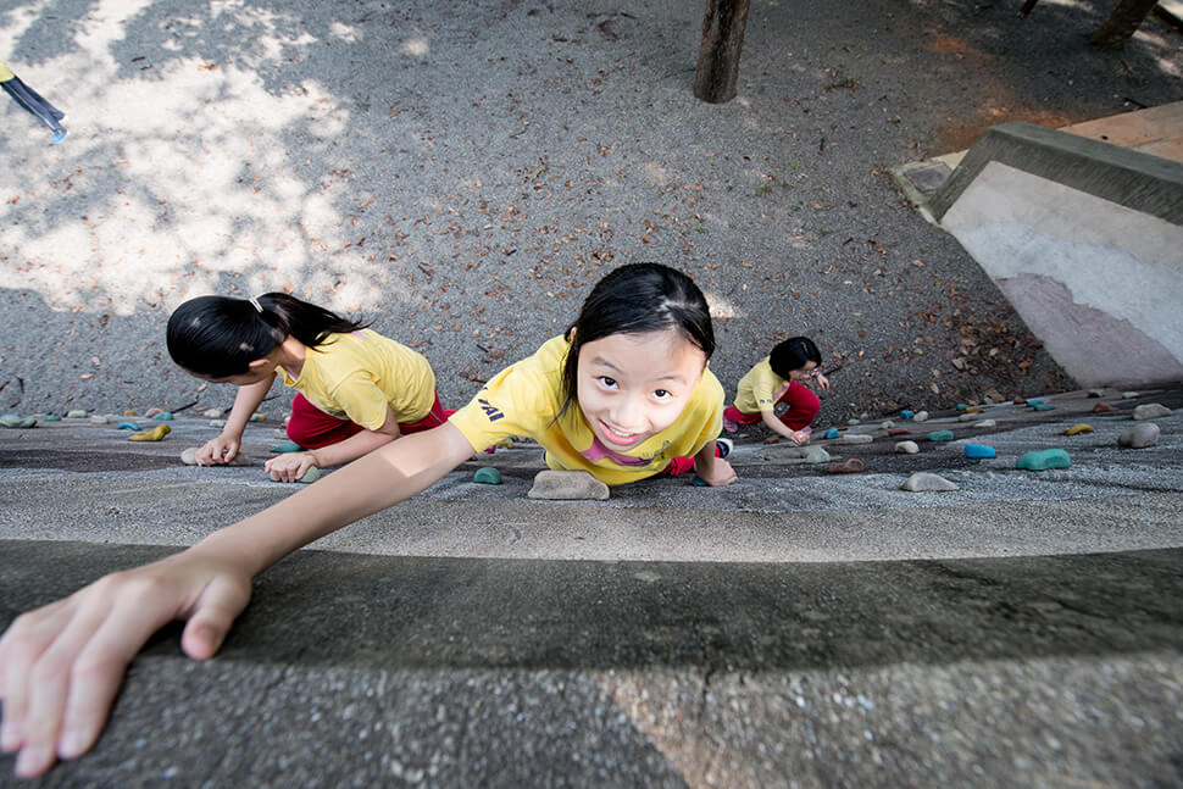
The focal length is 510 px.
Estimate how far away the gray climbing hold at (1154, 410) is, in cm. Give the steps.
Edge pixels: (1132, 416), (1171, 411)
Real size: about 22.1 cm
Apparent size = sqrt((1171 - 1132)^2 + (416 - 411)^2) = 39 px
Distance = focal length * real size / apparent size = 510 * 22.1 / 39 = 289.0 cm
